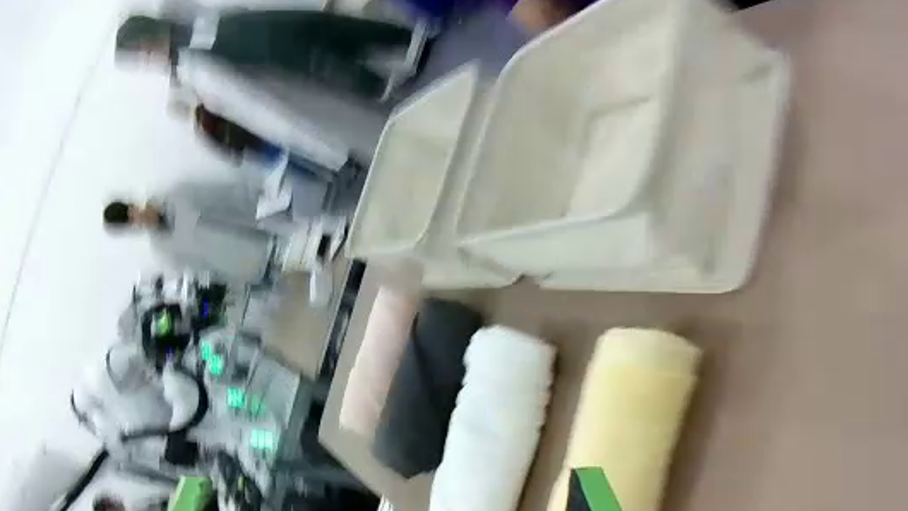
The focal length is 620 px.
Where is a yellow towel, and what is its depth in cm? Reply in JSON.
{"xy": [639, 376], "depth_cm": 41.3}
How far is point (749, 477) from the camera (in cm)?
36.8
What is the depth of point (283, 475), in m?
2.009
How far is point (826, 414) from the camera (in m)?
0.328
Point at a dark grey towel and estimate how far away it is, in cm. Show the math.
Location: (420, 405)
Opposite edges: (399, 474), (452, 302)
Span in the image = √((452 − 399)² + (474 − 302)²) = 180 px
Actual span ≈ 21.2 cm
Depth = focal length × actual span / span in the image = 620 × 21.2 / 180 = 73.0 cm
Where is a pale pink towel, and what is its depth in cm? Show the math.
Location: (393, 311)
Opposite edges: (352, 431), (400, 293)
Span in the image = √((400 − 352)² + (431 − 293)²) = 146 px
Actual span ≈ 21.1 cm
Depth = focal length × actual span / span in the image = 620 × 21.1 / 146 = 89.6 cm
